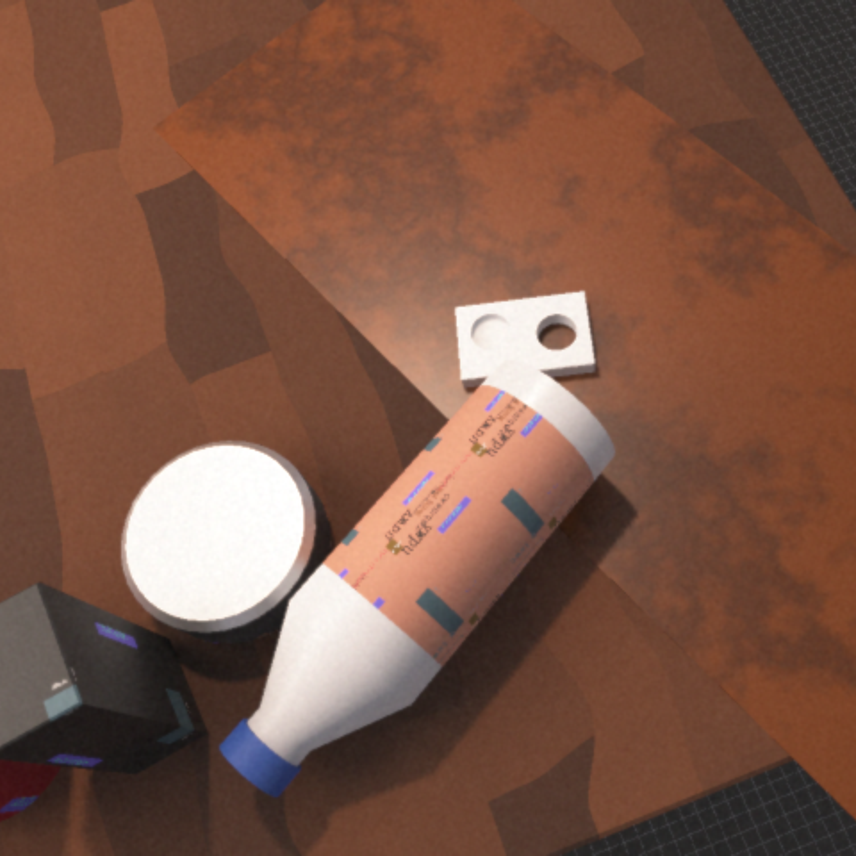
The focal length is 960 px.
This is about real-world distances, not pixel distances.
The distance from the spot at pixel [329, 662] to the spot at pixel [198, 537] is 9.2 centimeters.
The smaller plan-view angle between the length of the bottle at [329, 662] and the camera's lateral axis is 49 degrees.
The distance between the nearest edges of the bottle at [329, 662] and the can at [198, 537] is 0.6 centimeters.
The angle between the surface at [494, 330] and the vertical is 89 degrees.
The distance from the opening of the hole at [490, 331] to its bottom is 0.4 centimeters.
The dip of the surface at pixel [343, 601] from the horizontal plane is 11 degrees.
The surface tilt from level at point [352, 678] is 40 degrees.
